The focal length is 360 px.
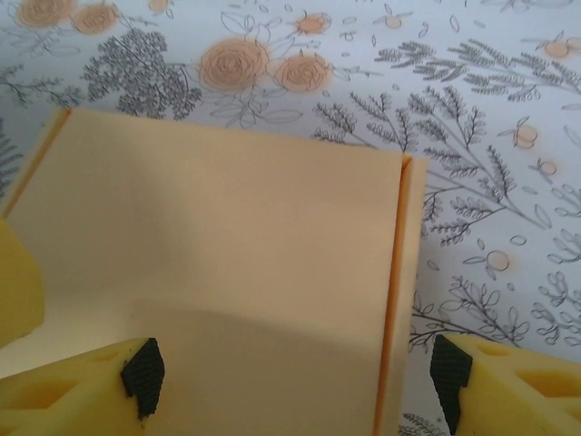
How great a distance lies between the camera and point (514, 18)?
20.3cm

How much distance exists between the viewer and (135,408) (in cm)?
7.9

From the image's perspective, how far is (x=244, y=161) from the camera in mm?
137

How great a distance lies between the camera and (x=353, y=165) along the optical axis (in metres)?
0.134

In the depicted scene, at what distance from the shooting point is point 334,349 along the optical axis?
0.363 ft

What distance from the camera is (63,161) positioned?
14.3 centimetres

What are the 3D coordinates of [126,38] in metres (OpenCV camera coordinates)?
(-0.105, -0.113, 0.222)

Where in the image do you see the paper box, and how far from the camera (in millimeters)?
(227, 236), 126 millimeters

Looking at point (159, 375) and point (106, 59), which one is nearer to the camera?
point (159, 375)

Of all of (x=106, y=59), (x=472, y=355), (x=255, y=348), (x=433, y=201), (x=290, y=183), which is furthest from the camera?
(x=106, y=59)

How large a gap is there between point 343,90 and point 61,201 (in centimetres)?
14.5

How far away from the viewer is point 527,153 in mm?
171

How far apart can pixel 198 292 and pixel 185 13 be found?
0.193 metres

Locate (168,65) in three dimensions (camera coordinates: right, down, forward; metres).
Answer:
(-0.075, -0.091, 0.210)

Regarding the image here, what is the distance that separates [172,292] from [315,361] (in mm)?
52

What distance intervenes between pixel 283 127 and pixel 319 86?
32 millimetres

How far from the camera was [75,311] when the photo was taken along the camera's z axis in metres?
0.120

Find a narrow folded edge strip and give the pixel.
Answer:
[408,272]

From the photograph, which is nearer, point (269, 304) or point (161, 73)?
point (269, 304)
